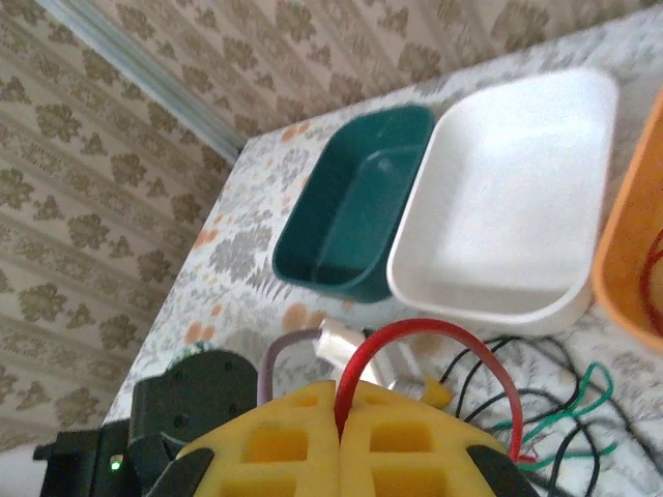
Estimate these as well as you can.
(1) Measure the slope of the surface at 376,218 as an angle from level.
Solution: ~1 deg
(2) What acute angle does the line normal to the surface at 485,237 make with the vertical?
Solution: ~1 deg
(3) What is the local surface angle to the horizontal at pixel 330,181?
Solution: ~84 deg
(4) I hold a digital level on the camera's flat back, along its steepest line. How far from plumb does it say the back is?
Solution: ~39 deg
